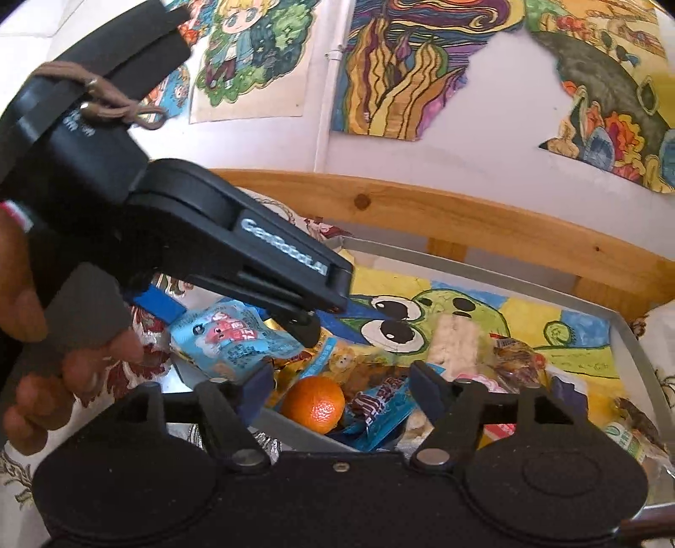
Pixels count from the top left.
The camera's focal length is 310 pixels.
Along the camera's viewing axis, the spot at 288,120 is 0.443m out.
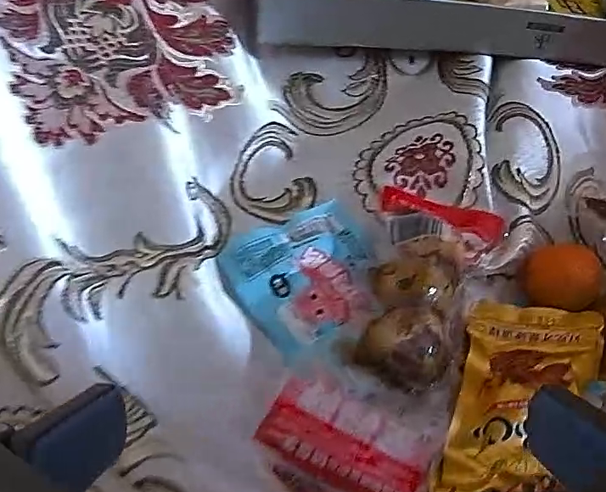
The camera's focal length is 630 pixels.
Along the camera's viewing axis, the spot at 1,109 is 0.261m out.
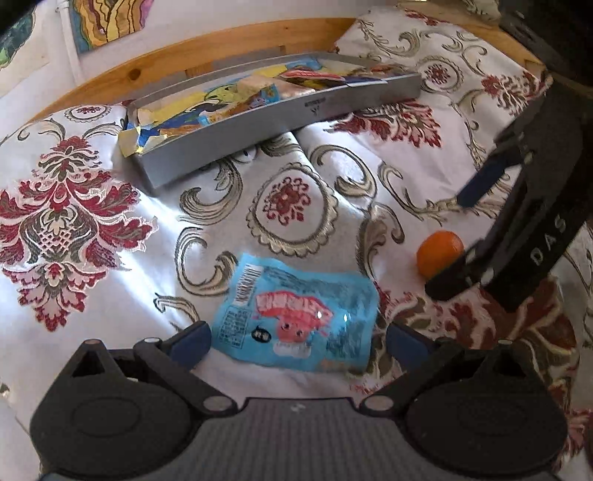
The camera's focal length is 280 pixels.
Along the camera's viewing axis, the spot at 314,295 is 0.162m out.
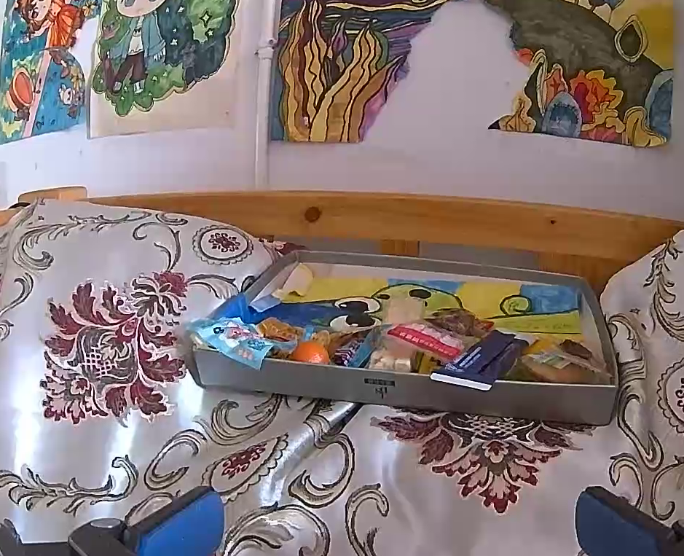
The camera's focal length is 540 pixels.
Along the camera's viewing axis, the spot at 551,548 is 0.302m out.
